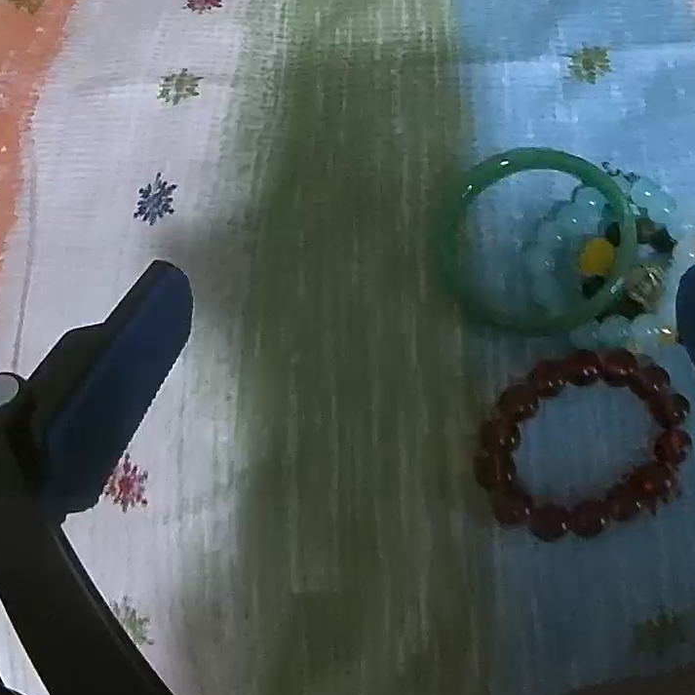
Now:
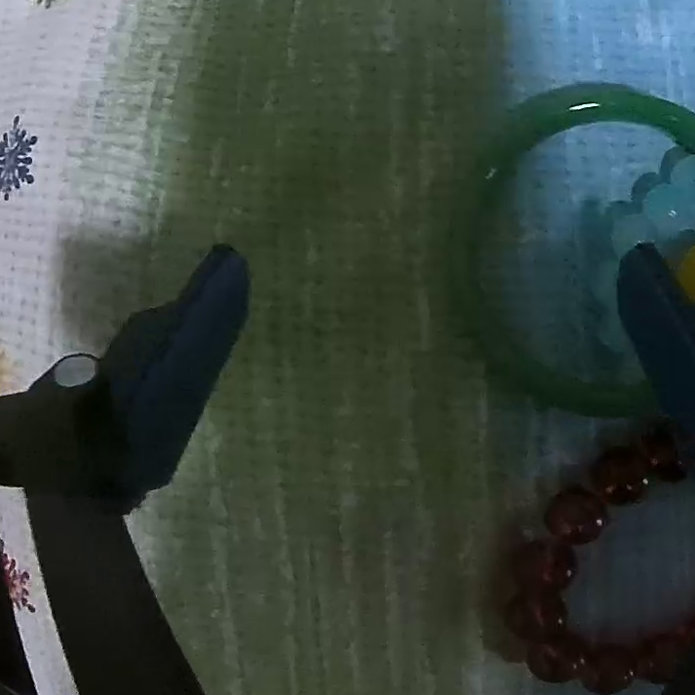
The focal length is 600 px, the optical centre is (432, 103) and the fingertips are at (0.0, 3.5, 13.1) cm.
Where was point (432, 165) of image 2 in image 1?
[427, 198]
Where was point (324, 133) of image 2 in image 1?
[363, 179]
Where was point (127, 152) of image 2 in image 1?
[240, 192]
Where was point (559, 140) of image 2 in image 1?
[504, 182]
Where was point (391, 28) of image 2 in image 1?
[401, 119]
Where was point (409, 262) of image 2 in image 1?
[415, 251]
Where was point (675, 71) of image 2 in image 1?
[581, 137]
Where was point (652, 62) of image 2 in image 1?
[566, 133]
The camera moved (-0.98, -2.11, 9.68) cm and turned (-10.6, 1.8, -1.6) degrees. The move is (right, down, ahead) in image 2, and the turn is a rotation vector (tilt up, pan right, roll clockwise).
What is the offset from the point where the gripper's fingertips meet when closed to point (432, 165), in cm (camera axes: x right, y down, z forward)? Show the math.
Same point in image 1: (427, 198)
Lens distortion: small
With the camera's turn undone = (427, 198) rotated by (10.6, -1.8, 1.6) degrees = (407, 86)
Parallax in y = 86 − 165 = -79 px
Pixels from centre = 86 − 103 = -17 px
Depth = (focal length × move down − pixels from centre × move ahead) ÷ parallax = (600 × (-2.11) − (-17) × 9.68) ÷ (-79) = (-1266 − (-164.56)) ÷ (-79) = -1101.44 ÷ (-79) = 13.9 cm
Right of the camera = (x − centre x) × depth ÷ focal length = (432 − 432) × 13.9 ÷ 600 = 0.0 cm
Down from the camera = (y − centre y) × depth ÷ focal length = (165 − 103) × 13.9 ÷ 600 = 1.4 cm
From the fingertips = (right, down, depth) − fingertips = (0.0, 1.4, 13.9) − (0.0, 3.5, 13.1) = (0.0, -2.1, 0.8) cm
Between the fingers? maybe
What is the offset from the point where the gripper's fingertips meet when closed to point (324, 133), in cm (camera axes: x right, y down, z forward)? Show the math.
Same point in image 1: (363, 179)
Lens distortion: small
With the camera's turn undone = (363, 179) rotated by (10.6, -1.8, 1.6) degrees = (344, 65)
Parallax in y = 65 − 133 = -68 px
Pixels from centre = 65 − 103 = -38 px
Depth = (focal length × move down − pixels from centre × move ahead) ÷ parallax = (600 × (-2.11) − (-38) × 9.68) ÷ (-68) = (-1266 − (-367.84)) ÷ (-68) = -898.16 ÷ (-68) = 13.2 cm
Right of the camera = (x − centre x) × depth ÷ focal length = (324 − 432) × 13.2 ÷ 600 = -2.4 cm
Down from the camera = (y − centre y) × depth ÷ focal length = (133 − 103) × 13.2 ÷ 600 = 0.7 cm
From the fingertips = (right, down, depth) − fingertips = (-2.4, 0.7, 13.2) − (0.0, 3.5, 13.1) = (-2.4, -2.8, 0.1) cm
Between the fingers? no
